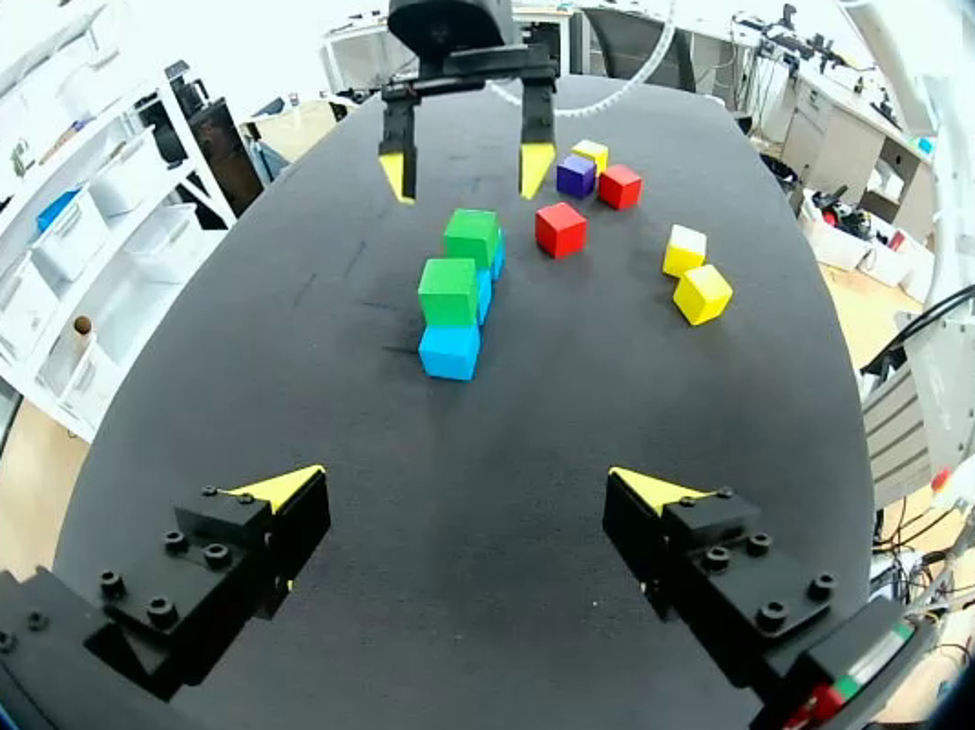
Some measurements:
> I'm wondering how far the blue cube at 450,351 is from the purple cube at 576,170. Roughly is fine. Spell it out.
twenty-three centimetres
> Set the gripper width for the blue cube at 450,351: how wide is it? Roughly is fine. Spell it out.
three centimetres
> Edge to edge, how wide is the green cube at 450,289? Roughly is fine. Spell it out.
three centimetres
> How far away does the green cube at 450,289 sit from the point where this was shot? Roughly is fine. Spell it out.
twenty-two centimetres
